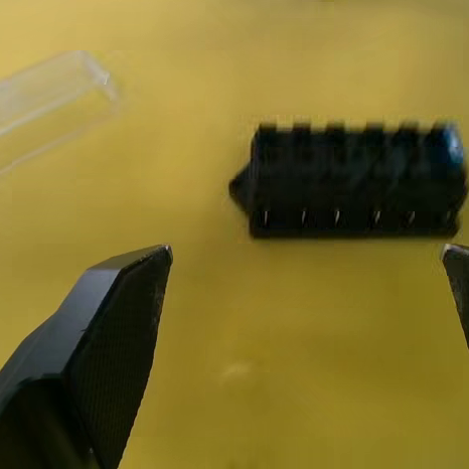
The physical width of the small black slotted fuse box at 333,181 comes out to 4.8 cm.
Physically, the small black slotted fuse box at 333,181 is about 10.3 cm in length.
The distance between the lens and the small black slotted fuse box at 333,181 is 16.6 cm.
